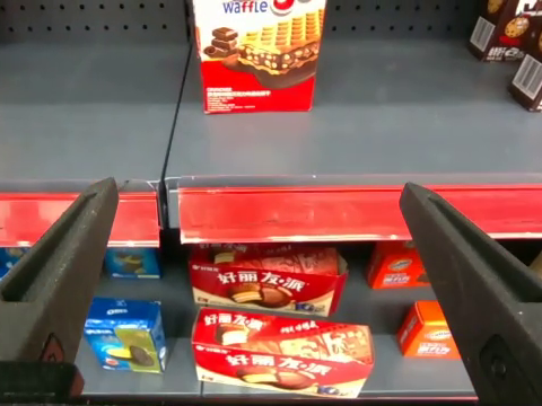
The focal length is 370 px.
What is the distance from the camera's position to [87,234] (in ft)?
0.30

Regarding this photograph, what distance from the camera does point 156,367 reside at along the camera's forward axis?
55.1cm

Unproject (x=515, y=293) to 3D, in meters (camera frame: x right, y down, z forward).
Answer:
(0.054, 0.020, 0.086)

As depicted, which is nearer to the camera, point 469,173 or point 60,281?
point 60,281

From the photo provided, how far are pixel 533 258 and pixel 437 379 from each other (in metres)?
0.31

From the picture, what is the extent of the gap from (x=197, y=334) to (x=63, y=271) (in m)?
0.46

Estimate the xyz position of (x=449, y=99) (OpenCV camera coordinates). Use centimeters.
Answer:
(18.0, -10.5, 38.8)

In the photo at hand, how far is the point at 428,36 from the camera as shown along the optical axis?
0.52 meters

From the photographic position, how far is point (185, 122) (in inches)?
13.10

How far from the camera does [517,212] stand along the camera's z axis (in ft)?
0.97

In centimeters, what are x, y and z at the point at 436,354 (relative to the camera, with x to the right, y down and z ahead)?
(26.3, 24.4, 61.1)

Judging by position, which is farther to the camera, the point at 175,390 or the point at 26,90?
the point at 175,390

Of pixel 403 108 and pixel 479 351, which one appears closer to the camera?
pixel 479 351

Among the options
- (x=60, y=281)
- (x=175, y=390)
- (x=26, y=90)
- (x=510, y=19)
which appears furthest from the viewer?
(x=175, y=390)

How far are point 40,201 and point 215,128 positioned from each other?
15.5 cm

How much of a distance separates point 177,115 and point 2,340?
30.4 centimetres

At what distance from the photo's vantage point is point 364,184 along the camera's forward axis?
28.8 cm

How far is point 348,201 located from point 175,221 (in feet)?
0.43

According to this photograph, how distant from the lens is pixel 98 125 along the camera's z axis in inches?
12.57

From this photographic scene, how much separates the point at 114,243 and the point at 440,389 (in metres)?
0.56

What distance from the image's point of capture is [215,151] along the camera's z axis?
301 millimetres

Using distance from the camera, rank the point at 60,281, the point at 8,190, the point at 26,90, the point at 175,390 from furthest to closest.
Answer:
1. the point at 175,390
2. the point at 26,90
3. the point at 8,190
4. the point at 60,281

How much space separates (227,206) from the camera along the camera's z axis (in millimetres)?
274
